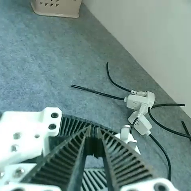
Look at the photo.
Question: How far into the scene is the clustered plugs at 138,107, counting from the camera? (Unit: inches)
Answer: Approx. 15.3 inches

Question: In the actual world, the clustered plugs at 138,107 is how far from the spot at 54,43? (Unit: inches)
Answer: Approx. 10.8 inches

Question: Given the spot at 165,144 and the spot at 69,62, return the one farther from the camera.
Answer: The spot at 69,62

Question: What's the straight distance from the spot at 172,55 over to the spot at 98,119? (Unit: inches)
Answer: Approx. 10.7 inches

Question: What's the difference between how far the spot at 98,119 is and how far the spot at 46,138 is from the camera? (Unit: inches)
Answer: Approx. 9.3 inches

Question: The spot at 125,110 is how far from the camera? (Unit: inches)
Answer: Approx. 16.3 inches

